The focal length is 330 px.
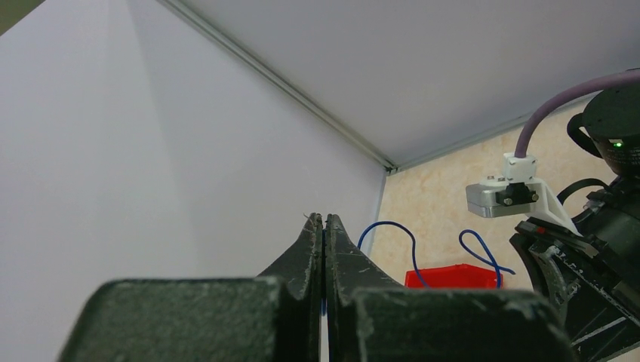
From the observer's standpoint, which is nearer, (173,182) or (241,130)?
(173,182)

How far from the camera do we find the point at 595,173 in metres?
0.57

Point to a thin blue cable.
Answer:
(388, 222)

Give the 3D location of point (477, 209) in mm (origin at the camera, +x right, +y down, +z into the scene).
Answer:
(128, 24, 274)

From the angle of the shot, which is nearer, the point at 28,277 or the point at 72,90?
the point at 28,277

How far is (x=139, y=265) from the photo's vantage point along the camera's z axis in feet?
2.04

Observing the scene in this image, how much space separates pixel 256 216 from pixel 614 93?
69.5 cm

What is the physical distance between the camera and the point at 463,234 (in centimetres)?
72.7

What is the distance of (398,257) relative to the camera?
0.85 metres

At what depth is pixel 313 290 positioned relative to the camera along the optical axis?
70 millimetres

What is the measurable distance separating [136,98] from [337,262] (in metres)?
0.76

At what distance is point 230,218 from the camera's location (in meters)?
0.76

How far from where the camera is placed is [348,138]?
3.423 ft

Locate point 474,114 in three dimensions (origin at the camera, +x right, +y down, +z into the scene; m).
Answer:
(0.388, -0.174, 0.847)

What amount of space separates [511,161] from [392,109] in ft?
2.29

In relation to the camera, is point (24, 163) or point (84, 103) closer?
point (24, 163)

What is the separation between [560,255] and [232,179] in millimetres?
676

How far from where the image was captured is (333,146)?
3.331 feet
